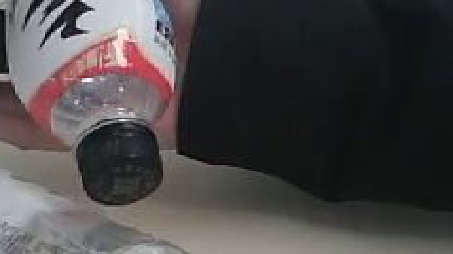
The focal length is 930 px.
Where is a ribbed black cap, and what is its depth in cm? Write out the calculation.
Location: (116, 163)
Edge pixels: (80, 173), (159, 153)
Size in the image = √((159 − 80)² + (173 − 153)²) = 81 px
True size ≈ 2.5 cm
Depth = focal length × true size ÷ size in the image = 930 × 2.5 ÷ 81 = 28.7 cm
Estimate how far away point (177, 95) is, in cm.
36.7
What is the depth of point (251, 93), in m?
0.360
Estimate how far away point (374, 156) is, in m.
0.358
